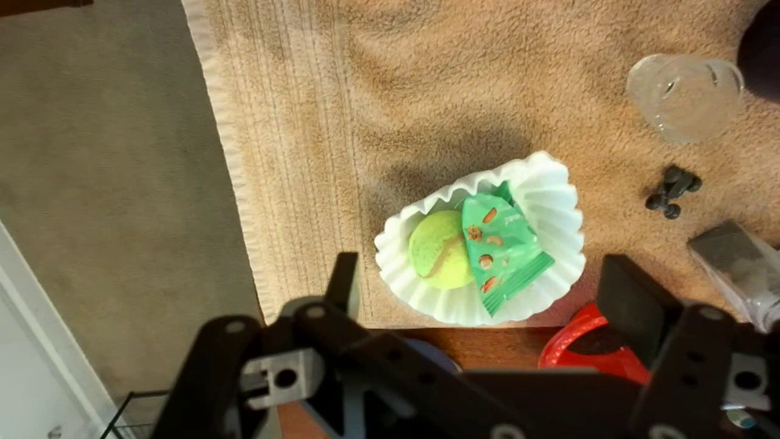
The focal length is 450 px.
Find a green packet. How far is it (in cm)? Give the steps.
Pixel: (507, 258)
Edges: (470, 263), (529, 224)
Size in pixels = √((529 - 470)² + (263 - 224)²) = 71 px
Physical size ≈ 5.5 cm
Distance = focal length · physical size / size in pixels = 450 · 5.5 / 71 = 34.9 cm
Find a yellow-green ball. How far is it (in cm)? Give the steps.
Pixel: (437, 241)
Edges: (409, 257), (466, 246)
Size in pixels = √((466 - 409)² + (257 - 246)²) = 58 px
Physical size ≈ 4.6 cm
Distance = focal length · physical size / size in pixels = 450 · 4.6 / 58 = 35.7 cm
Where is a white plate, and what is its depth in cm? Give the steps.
Pixel: (543, 191)
Edges: (387, 283), (582, 218)
Size in pixels = √((582 - 387)² + (283 - 218)²) = 206 px
Physical size ≈ 16.1 cm
Distance = focal length · physical size / size in pixels = 450 · 16.1 / 206 = 35.2 cm
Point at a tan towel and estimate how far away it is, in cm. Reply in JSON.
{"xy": [382, 96], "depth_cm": 33.5}
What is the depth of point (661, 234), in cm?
38.8
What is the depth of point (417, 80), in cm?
33.2
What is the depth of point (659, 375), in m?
0.086
